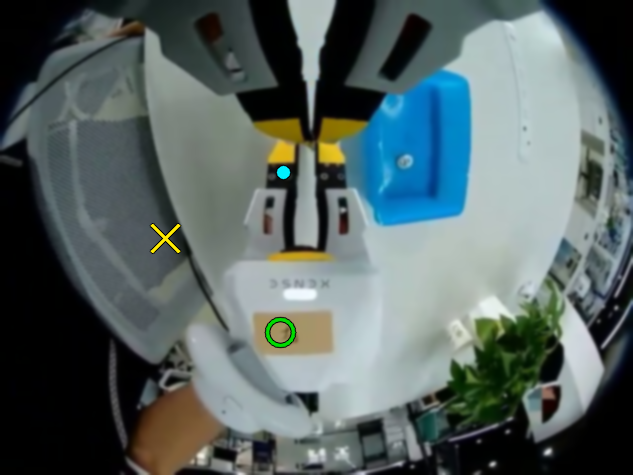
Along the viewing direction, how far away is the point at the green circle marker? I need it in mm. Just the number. 63
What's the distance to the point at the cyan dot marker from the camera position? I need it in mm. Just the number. 150
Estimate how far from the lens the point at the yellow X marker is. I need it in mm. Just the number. 267
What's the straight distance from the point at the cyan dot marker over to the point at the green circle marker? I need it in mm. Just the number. 119
